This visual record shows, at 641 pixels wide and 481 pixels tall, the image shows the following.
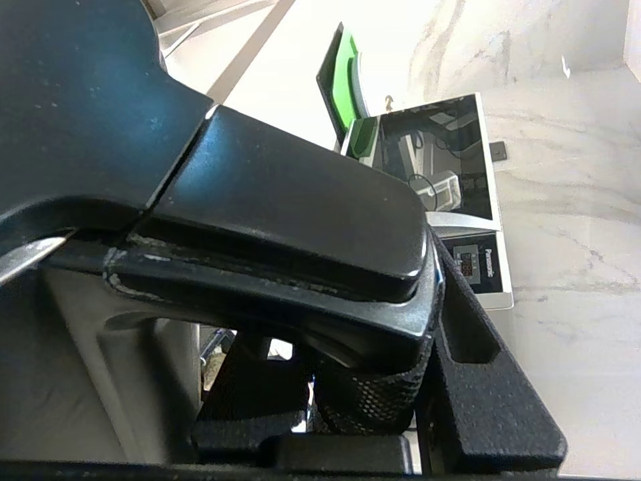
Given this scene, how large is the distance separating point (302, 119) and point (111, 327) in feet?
2.389

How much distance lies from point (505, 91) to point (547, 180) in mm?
532

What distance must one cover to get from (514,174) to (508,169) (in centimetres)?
2.9

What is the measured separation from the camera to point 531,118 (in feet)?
4.474

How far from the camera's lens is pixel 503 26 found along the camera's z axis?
4.684ft

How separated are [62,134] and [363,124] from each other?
0.900 metres

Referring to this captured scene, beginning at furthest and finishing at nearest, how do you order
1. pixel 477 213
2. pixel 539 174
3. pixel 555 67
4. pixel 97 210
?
1. pixel 555 67
2. pixel 539 174
3. pixel 477 213
4. pixel 97 210

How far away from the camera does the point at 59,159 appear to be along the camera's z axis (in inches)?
2.69

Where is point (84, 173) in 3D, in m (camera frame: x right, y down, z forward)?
(-0.037, -0.010, 0.068)

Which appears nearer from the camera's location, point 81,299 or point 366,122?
point 81,299

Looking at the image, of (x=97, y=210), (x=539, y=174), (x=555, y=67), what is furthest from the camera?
(x=555, y=67)

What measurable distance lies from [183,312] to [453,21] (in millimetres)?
1637

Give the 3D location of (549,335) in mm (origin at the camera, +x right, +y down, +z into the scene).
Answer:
(453, 188, 852)

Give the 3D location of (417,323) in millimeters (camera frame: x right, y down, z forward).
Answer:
(16, 14, 72)

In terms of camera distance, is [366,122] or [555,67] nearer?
[366,122]

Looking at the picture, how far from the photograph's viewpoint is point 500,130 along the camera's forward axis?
4.515 feet

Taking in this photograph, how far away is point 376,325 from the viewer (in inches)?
2.74

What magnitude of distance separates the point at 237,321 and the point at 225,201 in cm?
2.0

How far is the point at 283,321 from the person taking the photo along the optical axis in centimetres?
7.1

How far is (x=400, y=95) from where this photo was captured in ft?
5.274

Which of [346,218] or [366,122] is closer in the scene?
[346,218]

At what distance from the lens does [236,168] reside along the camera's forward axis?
0.257ft

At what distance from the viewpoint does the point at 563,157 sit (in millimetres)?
1189
